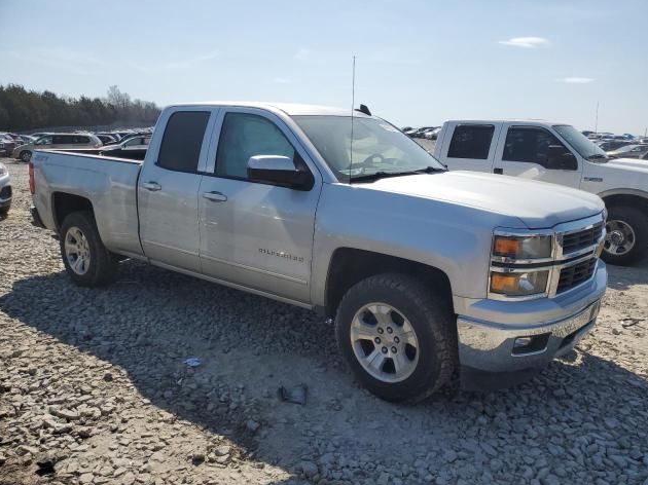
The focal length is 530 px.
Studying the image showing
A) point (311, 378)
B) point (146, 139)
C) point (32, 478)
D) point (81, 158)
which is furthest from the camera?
point (146, 139)

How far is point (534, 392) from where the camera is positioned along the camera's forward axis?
3670 mm

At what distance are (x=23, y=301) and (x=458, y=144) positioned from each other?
6.29 m

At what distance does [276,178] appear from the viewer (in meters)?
3.56

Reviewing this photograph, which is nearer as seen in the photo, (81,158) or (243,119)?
(243,119)

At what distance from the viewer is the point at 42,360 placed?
397 cm

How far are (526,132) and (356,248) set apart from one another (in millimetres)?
5424

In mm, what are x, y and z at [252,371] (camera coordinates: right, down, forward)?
(-528, 952, 3896)

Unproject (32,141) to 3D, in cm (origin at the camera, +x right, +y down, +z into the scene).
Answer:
(-1629, -566, 2949)

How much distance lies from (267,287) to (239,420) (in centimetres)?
106

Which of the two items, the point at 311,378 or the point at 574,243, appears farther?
the point at 311,378

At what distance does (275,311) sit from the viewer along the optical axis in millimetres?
5012

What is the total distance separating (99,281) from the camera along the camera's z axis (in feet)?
18.0

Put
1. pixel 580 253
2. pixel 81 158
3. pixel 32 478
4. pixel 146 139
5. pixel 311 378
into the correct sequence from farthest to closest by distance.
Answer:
pixel 146 139, pixel 81 158, pixel 311 378, pixel 580 253, pixel 32 478

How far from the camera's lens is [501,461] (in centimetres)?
293

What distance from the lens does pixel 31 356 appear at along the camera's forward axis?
4.04 metres

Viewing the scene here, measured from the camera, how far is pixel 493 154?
793cm

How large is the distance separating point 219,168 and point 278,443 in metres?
2.20

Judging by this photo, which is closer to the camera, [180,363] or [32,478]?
[32,478]

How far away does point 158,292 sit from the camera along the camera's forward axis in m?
5.57

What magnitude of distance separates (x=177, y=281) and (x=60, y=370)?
2208 mm

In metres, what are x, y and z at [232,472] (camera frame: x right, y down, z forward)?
(-0.48, 1.22, 2.81)

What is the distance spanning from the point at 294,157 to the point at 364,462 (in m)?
2.09
